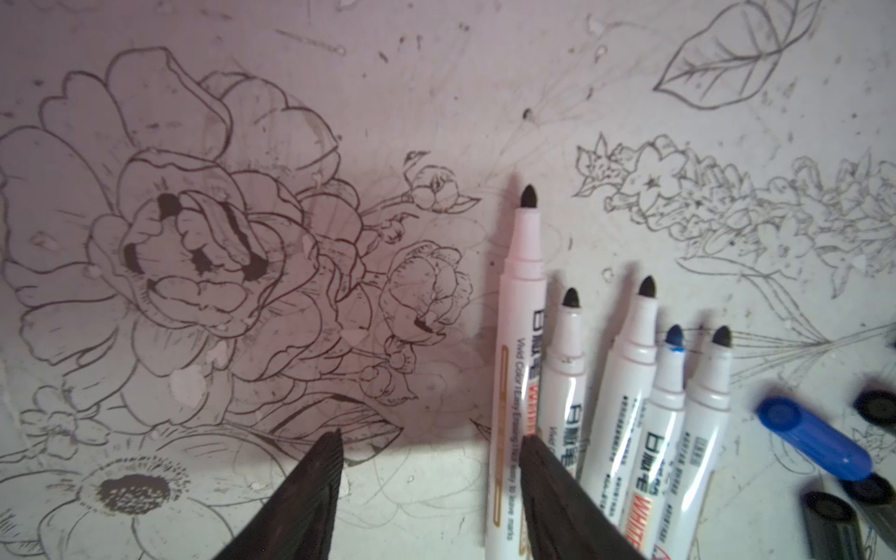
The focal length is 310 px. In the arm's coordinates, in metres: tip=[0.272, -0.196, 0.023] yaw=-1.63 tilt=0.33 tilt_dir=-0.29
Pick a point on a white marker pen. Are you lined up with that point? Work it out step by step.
White marker pen: pixel (524, 283)
Going straight down, the gripper lands at: (424, 424)
Gap right in the image ≈ 0.028 m
Gap up in the image ≈ 0.049 m
Image right, in the arm's axes = (cos(yaw), sin(yaw)) = (cos(-1.63), sin(-1.63)) = (-0.059, -0.998)
Image up, in the arm's axes = (-sin(yaw), cos(yaw)) = (0.998, -0.059)
Move = gap right × image right + gap up × image up = 0.028 × (-0.059, -0.998) + 0.049 × (0.998, -0.059) = (0.047, -0.031) m
New position = tip + move = (0.272, -0.196) + (0.047, -0.031) = (0.319, -0.227) m
Distance to move = √(0.047² + (-0.031)²) = 0.056 m
Lined up (within 0.02 m)? 0.056 ≥ 0.02, so no
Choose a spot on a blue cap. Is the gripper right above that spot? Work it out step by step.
Blue cap: pixel (801, 428)
Going straight down, the gripper lands at: (424, 424)
Gap right in the image ≈ 0.127 m
Gap up in the image ≈ 0.001 m
Image right, in the arm's axes = (cos(yaw), sin(yaw)) = (cos(-1.63), sin(-1.63)) = (-0.059, -0.998)
Image up, in the arm's axes = (-sin(yaw), cos(yaw)) = (0.998, -0.059)
Move = gap right × image right + gap up × image up = 0.127 × (-0.059, -0.998) + 0.001 × (0.998, -0.059) = (-0.006, -0.127) m
New position = tip + move = (0.272, -0.196) + (-0.006, -0.127) = (0.266, -0.323) m
Distance to move = √((-0.006)² + (-0.127)²) = 0.127 m
Lined up (within 0.02 m)? 0.127 ≥ 0.02, so no
